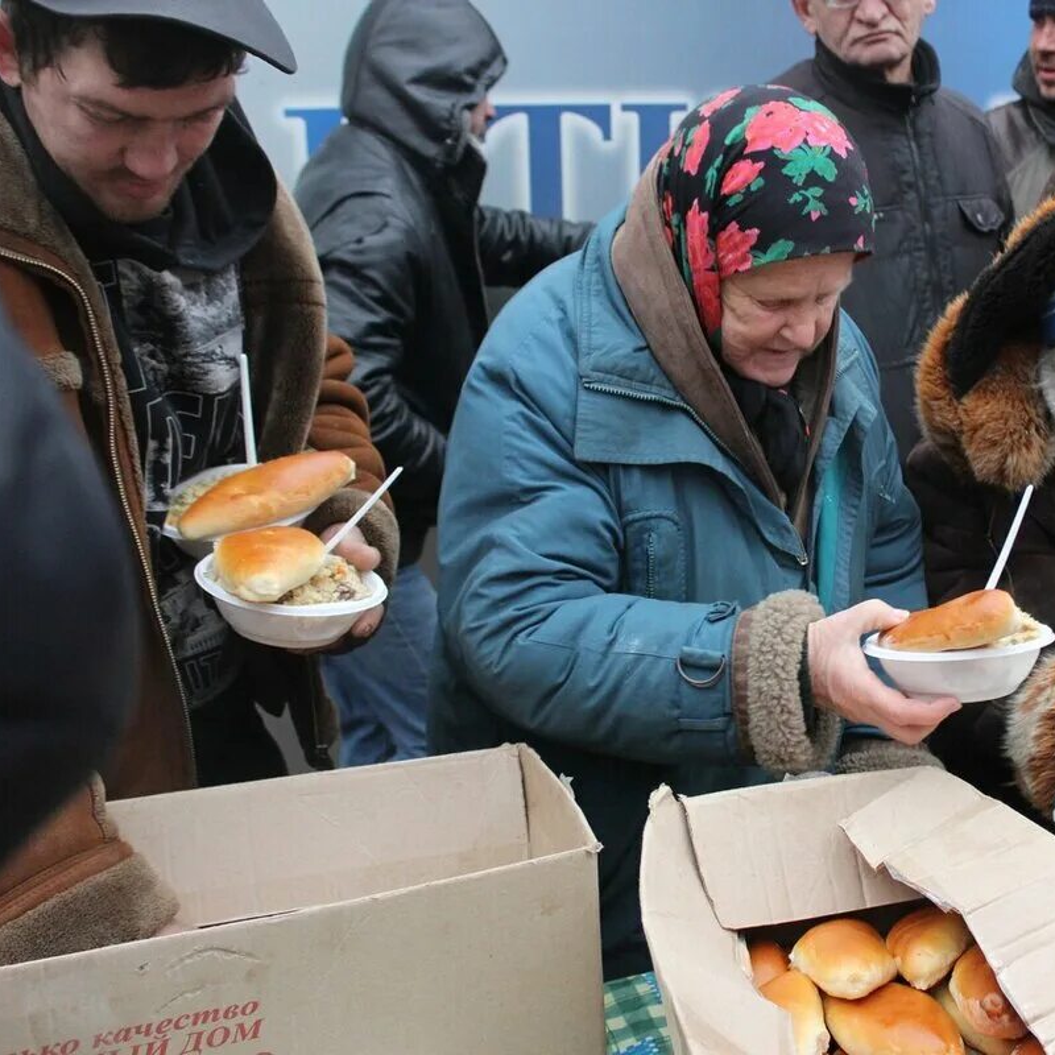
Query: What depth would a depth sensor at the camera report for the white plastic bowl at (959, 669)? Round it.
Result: Roughly 1.4 metres
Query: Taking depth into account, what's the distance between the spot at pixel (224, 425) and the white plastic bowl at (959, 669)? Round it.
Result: Roughly 0.8 metres
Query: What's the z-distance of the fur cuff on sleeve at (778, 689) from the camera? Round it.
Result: Roughly 1.5 metres
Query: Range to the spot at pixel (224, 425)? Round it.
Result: Roughly 1.8 metres
